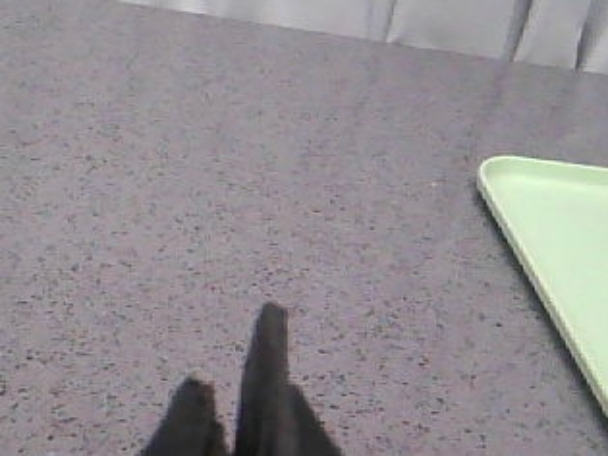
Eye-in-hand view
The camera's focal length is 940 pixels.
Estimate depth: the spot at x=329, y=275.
45.6 cm

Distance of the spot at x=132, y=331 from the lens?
39.0 cm

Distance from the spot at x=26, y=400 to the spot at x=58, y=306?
5.8 cm

